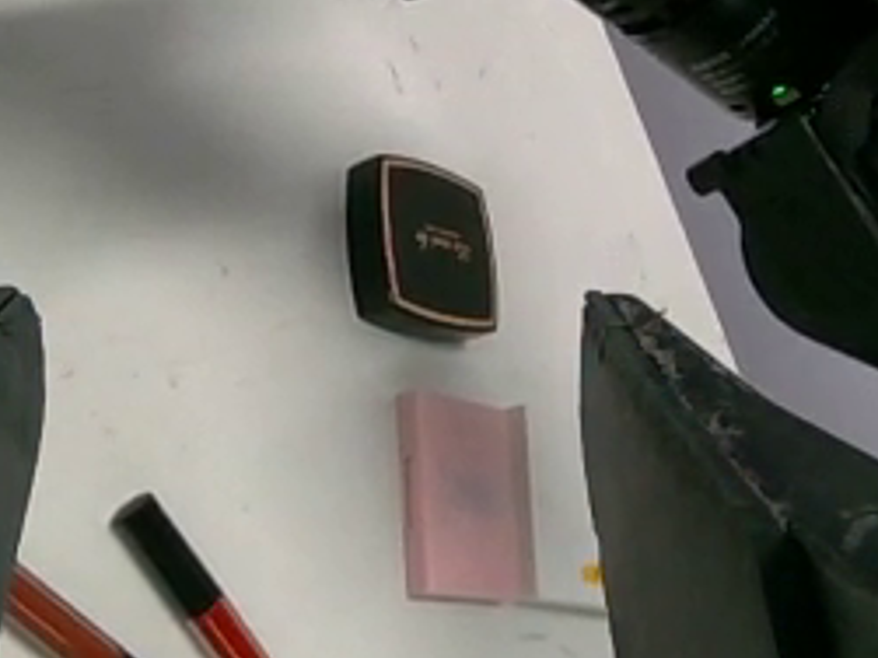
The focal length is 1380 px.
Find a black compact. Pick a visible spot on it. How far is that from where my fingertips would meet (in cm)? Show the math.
Where the fingertips would meet: at (305, 322), depth ≈ 14.9 cm
Black compact: at (425, 274), depth ≈ 51.9 cm
Ahead = object depth − fingertip depth = 51.9 − 14.9 = 37.0 cm
Right of the fingertips ≈ 3.2 cm
Down from the fingertips ≈ 2.3 cm
Distance = √(ahead² + right² + down²) = √(37.0² + 3.2² + 2.3²) = 37.2 cm
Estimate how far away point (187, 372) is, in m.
0.446
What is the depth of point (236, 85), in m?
0.505
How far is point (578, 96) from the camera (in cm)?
68.0
